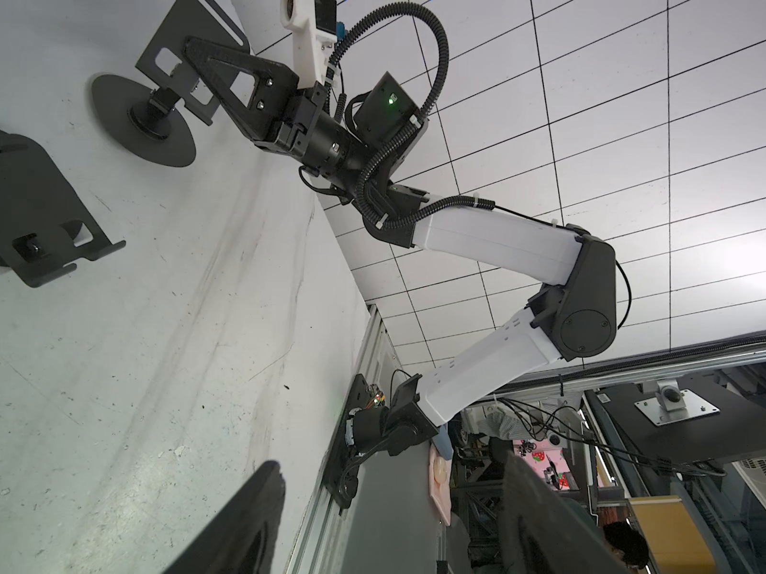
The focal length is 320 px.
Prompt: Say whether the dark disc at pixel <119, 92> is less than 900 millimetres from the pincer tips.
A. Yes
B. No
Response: A. Yes

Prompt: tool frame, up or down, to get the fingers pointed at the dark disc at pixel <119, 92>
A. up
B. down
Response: A. up

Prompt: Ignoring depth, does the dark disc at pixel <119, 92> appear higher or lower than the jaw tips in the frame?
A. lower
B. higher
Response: B. higher

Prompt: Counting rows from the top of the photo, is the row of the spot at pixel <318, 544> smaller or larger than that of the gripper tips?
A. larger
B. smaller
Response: A. larger

